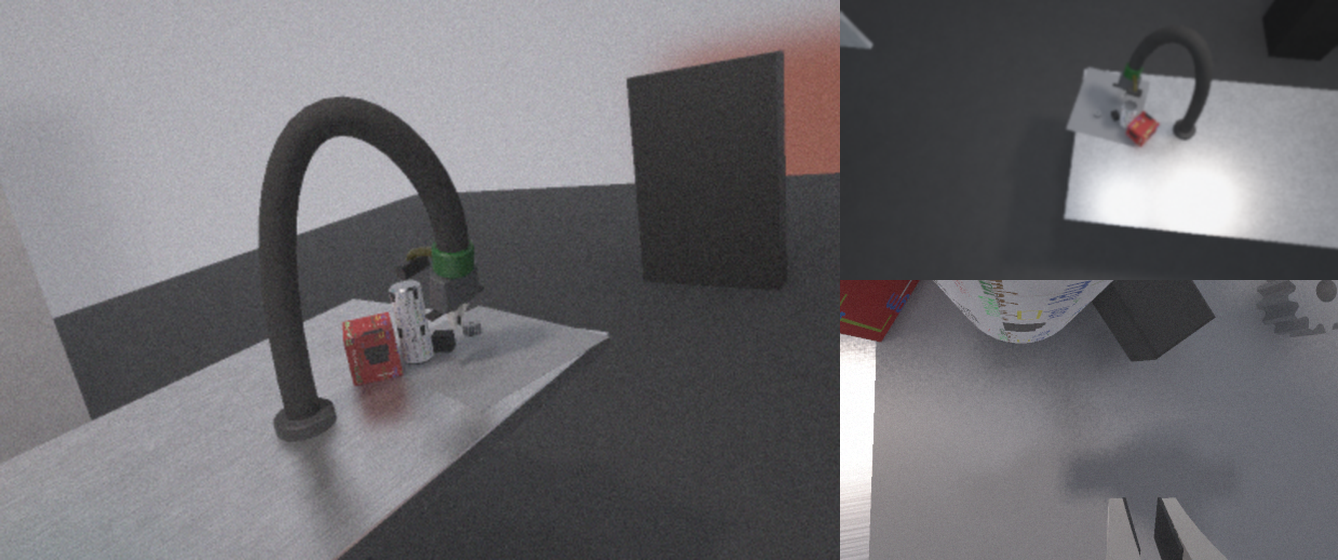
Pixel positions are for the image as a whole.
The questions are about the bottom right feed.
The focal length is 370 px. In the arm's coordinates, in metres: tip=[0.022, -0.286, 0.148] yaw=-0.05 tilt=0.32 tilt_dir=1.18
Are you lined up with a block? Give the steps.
Block: pixel (1152, 304)
Where the gripper would land: (1092, 461)
Error right in the picture: about 0.015 m
Error up in the picture: about 0.063 m
Picture right, in the arm's axes = (cos(yaw), sin(yaw)) = (cos(-0.05), sin(-0.05)) = (0.999, -0.050)
Picture up, in the arm's axes = (-sin(yaw), cos(yaw)) = (0.050, 0.999)
Move = error right * picture right + error up * picture up = 0.015 * (0.999, -0.050) + 0.063 * (0.050, 0.999) = (0.018, 0.062) m
Target = tip + move = (0.022, -0.286) + (0.018, 0.062) = (0.040, -0.224) m
Distance to move = sqrt(0.018^2 + 0.062^2) = 0.065 m
Lined up (within 0.02 m)? 0.065 >= 0.02, so no
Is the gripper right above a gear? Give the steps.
Gear: pixel (1300, 298)
Where the gripper would land: (1092, 461)
Error right in the picture: about 0.080 m
Error up in the picture: about 0.068 m
Picture right, in the arm's axes = (cos(yaw), sin(yaw)) = (cos(-0.05), sin(-0.05)) = (0.999, -0.050)
Picture up, in the arm's axes = (-sin(yaw), cos(yaw)) = (0.050, 0.999)
Move = error right * picture right + error up * picture up = 0.080 * (0.999, -0.050) + 0.068 * (0.050, 0.999) = (0.083, 0.064) m
Target = tip + move = (0.022, -0.286) + (0.083, 0.064) = (0.105, -0.222) m
Distance to move = sqrt(0.083^2 + 0.064^2) = 0.105 m
Lined up (within 0.02 m)? 0.105 >= 0.02, so no
